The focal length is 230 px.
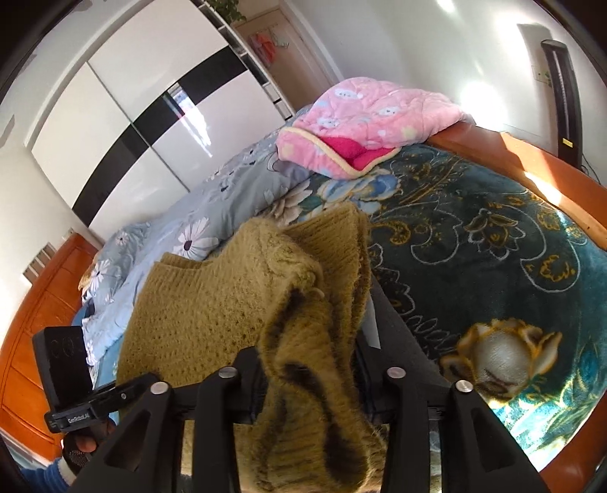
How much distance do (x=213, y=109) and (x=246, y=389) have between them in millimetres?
1919

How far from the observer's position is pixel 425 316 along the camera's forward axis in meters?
0.21

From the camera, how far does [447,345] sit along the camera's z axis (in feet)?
0.59

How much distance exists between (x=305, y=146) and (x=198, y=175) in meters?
1.55

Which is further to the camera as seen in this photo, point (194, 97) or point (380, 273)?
point (194, 97)

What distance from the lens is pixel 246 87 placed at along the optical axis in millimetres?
1338

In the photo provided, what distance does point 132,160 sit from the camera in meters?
1.35

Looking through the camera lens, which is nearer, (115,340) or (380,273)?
(380,273)

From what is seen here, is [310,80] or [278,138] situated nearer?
[278,138]

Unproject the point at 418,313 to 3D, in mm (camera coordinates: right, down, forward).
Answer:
(113, 47, 217)

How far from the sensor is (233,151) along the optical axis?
5.339 feet

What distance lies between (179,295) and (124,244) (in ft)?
5.24

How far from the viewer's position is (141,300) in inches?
8.20

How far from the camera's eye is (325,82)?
259.4 centimetres

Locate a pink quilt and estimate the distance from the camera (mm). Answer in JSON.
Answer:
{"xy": [372, 114], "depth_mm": 441}

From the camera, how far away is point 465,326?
0.18 m

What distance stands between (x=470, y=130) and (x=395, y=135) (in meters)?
0.18

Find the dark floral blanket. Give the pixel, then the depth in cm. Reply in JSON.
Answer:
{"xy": [493, 235], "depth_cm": 21.1}

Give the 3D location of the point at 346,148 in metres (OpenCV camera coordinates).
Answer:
(0.082, -0.254, 0.447)
